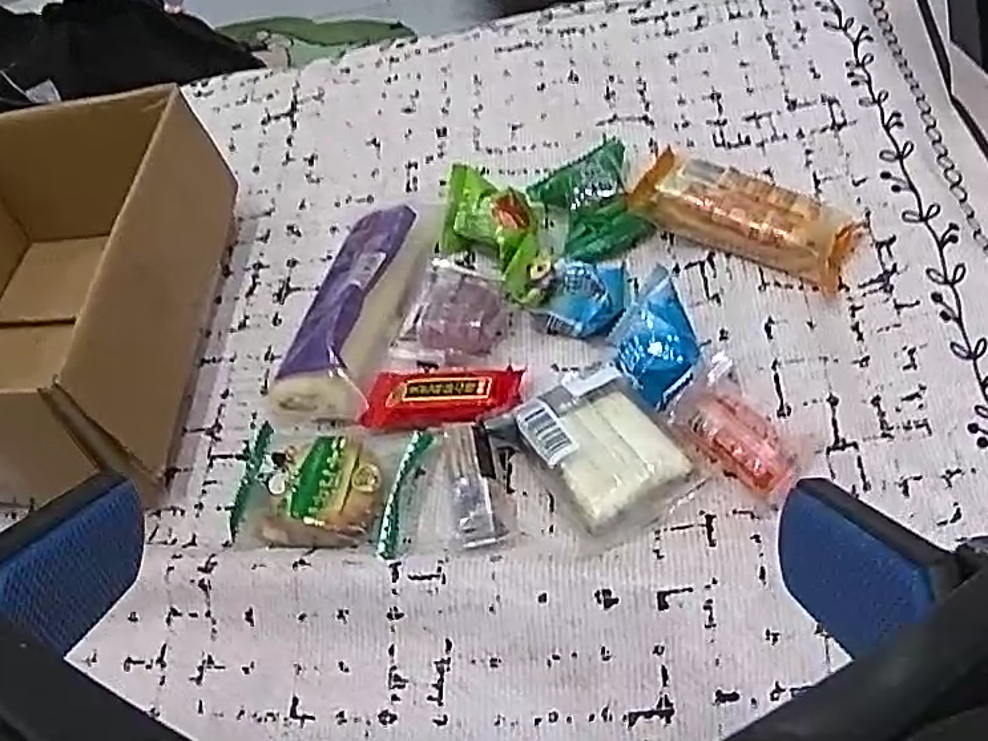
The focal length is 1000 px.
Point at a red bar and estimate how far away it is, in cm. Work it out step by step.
Position in the image: (440, 393)
Endpoints: (364, 402), (522, 391)
Size in pixels = √((522 − 364)² + (402 − 391)²) = 158 px
Actual size ≈ 7.1 cm
Depth = focal length × actual size ÷ size in pixels = 1000 × 7.1 ÷ 158 = 44.9 cm
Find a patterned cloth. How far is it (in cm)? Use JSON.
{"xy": [896, 326], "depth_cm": 40.2}
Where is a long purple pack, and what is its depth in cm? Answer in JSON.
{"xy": [358, 306], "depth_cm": 46.0}
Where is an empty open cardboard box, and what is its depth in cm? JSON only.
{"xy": [125, 286], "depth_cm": 42.9}
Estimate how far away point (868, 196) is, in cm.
45.8
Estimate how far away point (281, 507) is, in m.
0.40
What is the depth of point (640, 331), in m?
0.41
